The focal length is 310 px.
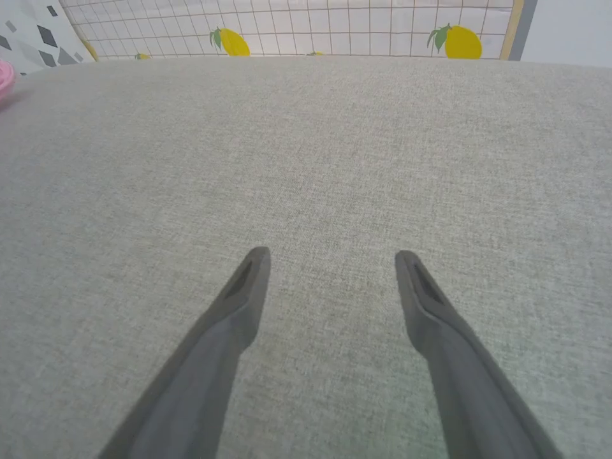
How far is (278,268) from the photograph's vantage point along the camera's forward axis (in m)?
0.141

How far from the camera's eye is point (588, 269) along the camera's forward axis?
0.385 ft

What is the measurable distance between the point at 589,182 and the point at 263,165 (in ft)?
0.565

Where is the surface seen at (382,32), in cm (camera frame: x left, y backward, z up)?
(-17.9, -71.3, 45.6)

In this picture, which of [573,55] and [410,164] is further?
[573,55]

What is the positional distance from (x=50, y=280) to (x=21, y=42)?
59.46 inches

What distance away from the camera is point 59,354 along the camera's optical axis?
134 millimetres

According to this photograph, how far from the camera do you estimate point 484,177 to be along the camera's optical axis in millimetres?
159

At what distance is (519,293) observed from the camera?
11.6 cm

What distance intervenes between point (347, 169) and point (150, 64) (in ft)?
1.060

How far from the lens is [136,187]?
195 millimetres

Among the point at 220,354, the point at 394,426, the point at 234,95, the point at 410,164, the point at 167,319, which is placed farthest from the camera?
the point at 234,95

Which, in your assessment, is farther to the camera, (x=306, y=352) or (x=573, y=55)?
(x=573, y=55)

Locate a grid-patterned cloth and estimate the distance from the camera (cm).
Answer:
[358,25], 72.2 cm

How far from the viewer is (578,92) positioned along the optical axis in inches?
8.18

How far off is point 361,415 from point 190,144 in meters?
0.193

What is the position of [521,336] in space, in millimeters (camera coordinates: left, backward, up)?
(-76, -106, -38)

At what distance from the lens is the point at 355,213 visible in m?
0.155
